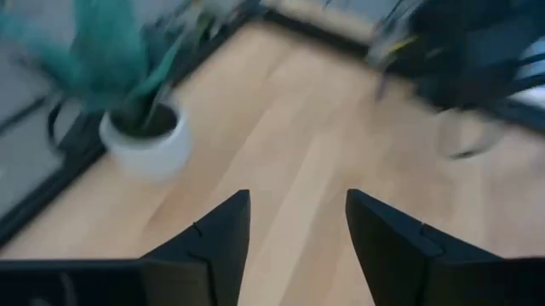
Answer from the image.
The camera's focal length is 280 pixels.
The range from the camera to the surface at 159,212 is 348 mm.
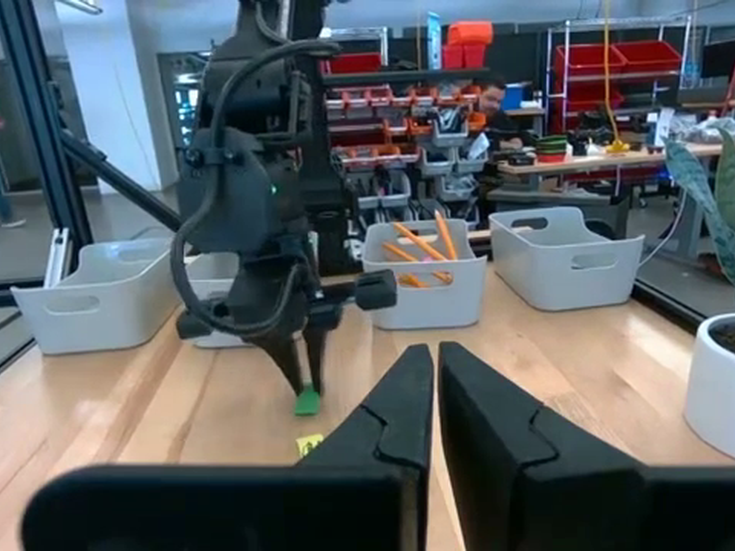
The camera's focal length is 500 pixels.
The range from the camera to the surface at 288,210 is 344 mm.
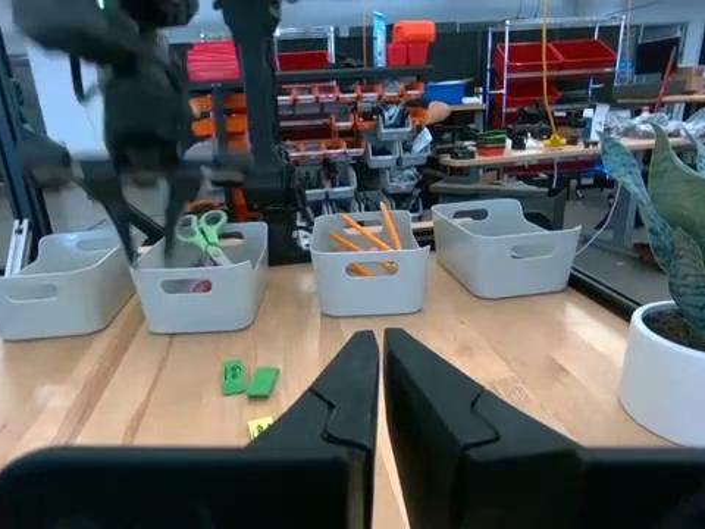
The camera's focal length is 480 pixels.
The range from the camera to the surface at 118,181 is 378 mm.
